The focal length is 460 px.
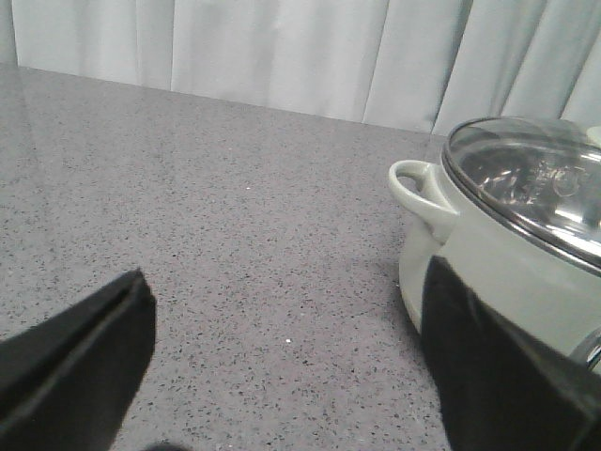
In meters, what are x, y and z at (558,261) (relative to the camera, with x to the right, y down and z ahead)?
(0.131, 0.029, 0.237)

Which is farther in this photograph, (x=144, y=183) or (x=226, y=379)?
(x=144, y=183)

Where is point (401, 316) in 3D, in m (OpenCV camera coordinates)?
(0.082, 0.091, 0.376)

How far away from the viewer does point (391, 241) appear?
46.9 cm

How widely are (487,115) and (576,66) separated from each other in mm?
143

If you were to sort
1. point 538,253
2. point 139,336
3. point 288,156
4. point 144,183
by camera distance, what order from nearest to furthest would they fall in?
1. point 139,336
2. point 538,253
3. point 144,183
4. point 288,156

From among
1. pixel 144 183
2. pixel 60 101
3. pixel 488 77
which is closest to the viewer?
pixel 144 183

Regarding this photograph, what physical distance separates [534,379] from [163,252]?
36.5 centimetres

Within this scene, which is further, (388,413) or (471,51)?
(471,51)

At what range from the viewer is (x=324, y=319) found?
36.1 centimetres

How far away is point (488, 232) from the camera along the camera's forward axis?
266mm

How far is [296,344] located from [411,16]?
529mm

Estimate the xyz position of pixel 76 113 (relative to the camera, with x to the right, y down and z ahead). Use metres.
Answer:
(-0.306, -0.124, 0.632)

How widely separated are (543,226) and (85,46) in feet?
2.35

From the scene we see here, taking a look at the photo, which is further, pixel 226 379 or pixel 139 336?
pixel 226 379

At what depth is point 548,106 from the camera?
0.74m

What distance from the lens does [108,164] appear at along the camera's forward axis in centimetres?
52.3

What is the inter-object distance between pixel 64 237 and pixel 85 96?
359mm

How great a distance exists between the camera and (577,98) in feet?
2.37

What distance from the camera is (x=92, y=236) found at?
0.41m

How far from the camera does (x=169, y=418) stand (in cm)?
27.4

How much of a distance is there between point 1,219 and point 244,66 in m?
0.43

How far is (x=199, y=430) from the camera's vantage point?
0.884 ft
